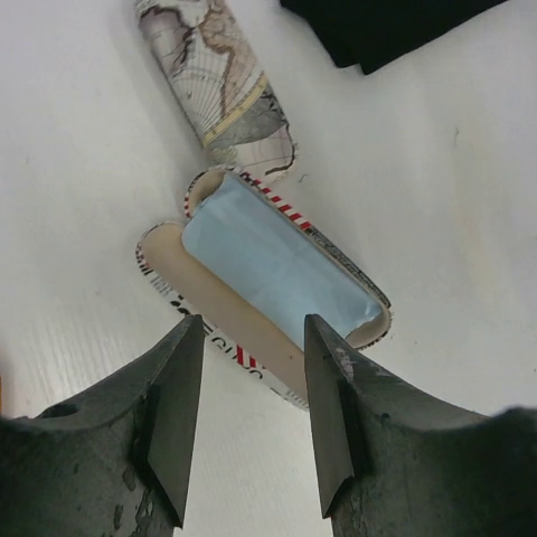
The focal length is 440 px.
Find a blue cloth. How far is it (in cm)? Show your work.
Location: (237, 235)
Edges: (200, 203), (350, 331)
Size in pixels = √((350 - 200)² + (331 - 203)²) = 197 px
Real size ≈ 13.1 cm
Depth = focal length × real size / size in pixels = 440 × 13.1 / 197 = 29.3 cm
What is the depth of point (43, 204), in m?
0.288
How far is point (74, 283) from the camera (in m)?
0.288
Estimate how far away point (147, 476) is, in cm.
7.2
